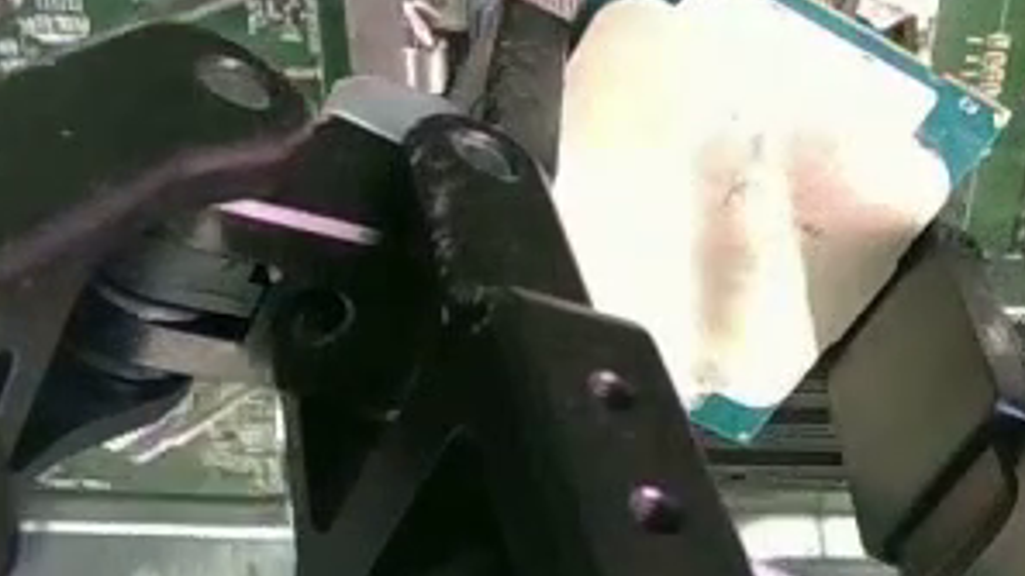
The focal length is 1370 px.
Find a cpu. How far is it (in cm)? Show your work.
Pixel: (757, 191)
Endpoints: (565, 95), (882, 285)
Size in the image = √((882 − 565)² + (285 − 95)²) = 370 px
Real size ≈ 4.1 cm
Depth = focal length × real size ÷ size in the image = 1370 × 4.1 ÷ 370 = 15.2 cm
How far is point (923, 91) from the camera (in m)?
0.142
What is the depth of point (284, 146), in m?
0.104
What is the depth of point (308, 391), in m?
0.114
